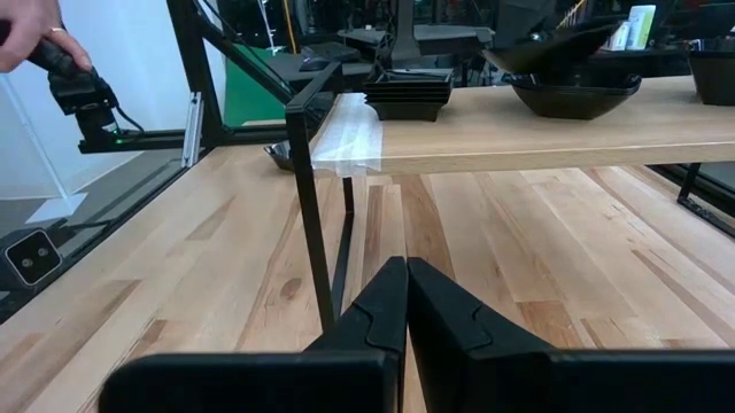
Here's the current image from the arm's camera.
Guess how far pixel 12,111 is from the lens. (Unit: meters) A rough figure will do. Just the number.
1.74
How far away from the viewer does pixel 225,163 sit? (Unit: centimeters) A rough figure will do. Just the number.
66
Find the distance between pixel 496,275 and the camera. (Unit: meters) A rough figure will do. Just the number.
0.35
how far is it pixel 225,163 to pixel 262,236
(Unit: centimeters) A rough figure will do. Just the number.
29
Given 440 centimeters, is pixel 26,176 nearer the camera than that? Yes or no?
yes
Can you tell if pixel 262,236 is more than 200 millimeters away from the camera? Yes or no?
yes
